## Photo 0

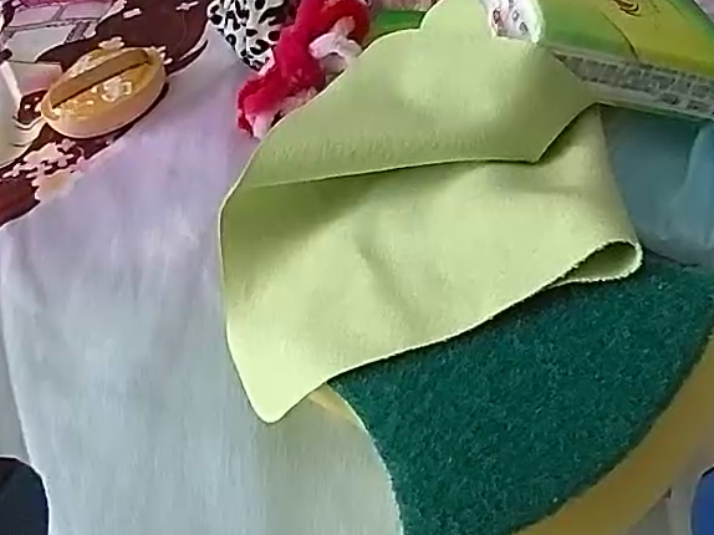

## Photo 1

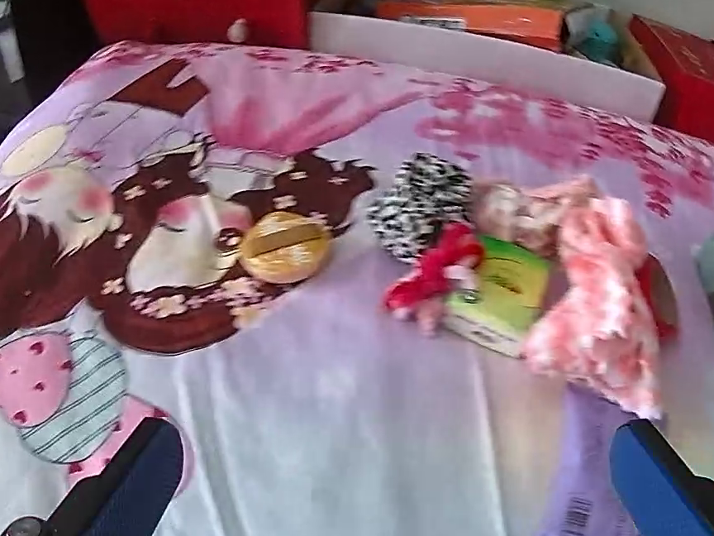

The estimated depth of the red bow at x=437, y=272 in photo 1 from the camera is 0.259m.
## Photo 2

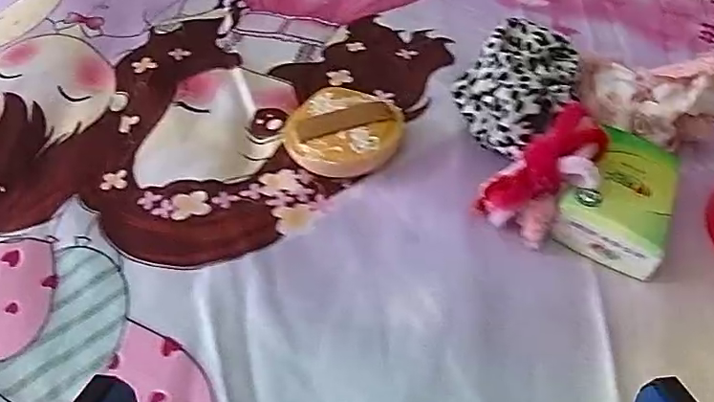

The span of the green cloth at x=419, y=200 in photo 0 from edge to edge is 0.107m.
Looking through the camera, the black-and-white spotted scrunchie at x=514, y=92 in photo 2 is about 0.228m away.
